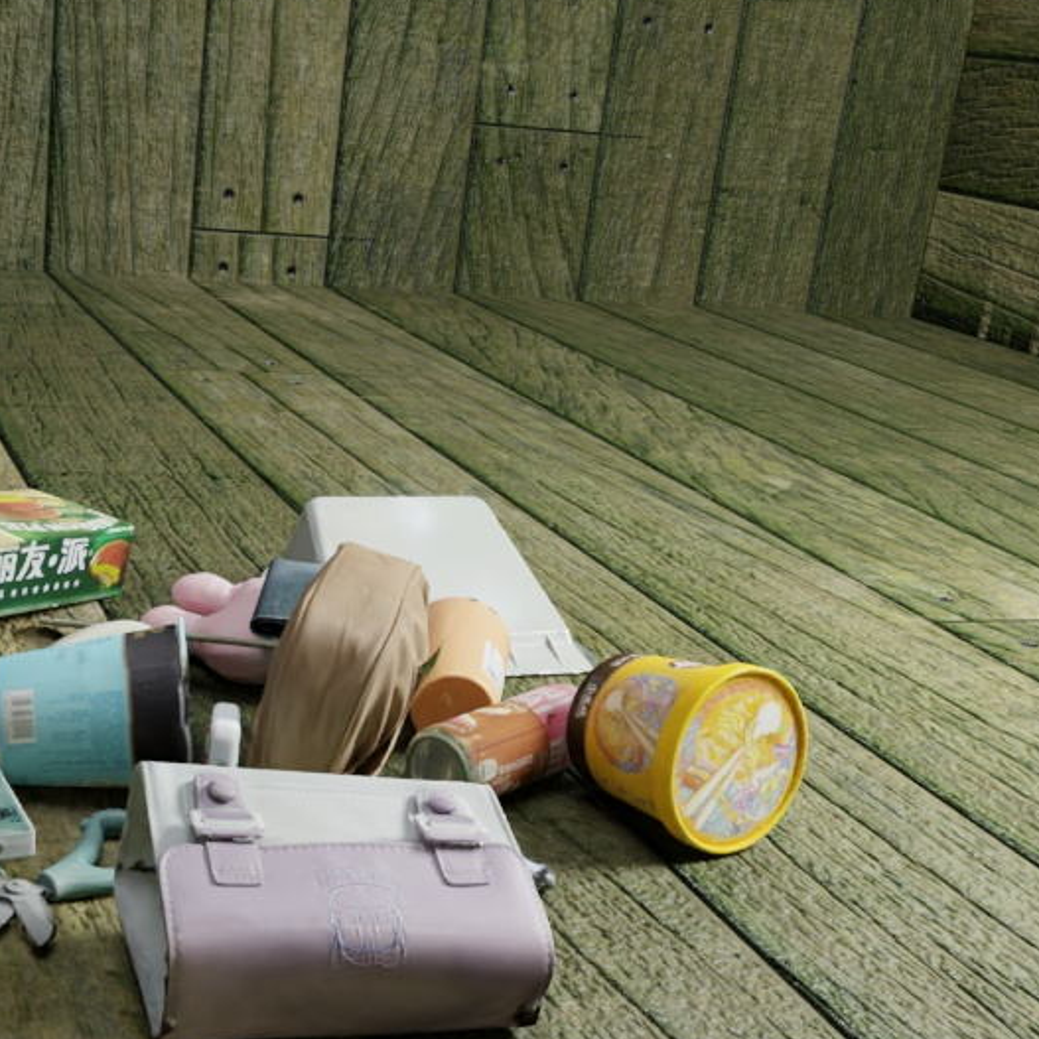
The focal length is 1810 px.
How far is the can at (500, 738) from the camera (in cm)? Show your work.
Opposite edges: (402, 773), (570, 711)
Real size: about 11.7 cm
Size in pixels = sqrt((570 - 402)^2 + (773 - 711)^2) = 179 px
Distance from the camera = focal length * real size / size in pixels = 1810 * 11.7 / 179 = 118.3 cm
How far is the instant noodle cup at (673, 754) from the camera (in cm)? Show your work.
Opposite edges: (569, 751), (807, 751)
Real size: about 15.1 cm
Size in pixels = 807 - 569 = 238 px
Distance from the camera = focal length * real size / size in pixels = 1810 * 15.1 / 238 = 114.8 cm
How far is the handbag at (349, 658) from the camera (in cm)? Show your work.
Opposite edges: (385, 553), (308, 772)
Real size: about 14.8 cm
Size in pixels = sqrt((385 - 308)^2 + (772 - 553)^2) = 232 px
Distance from the camera = focal length * real size / size in pixels = 1810 * 14.8 / 232 = 115.5 cm
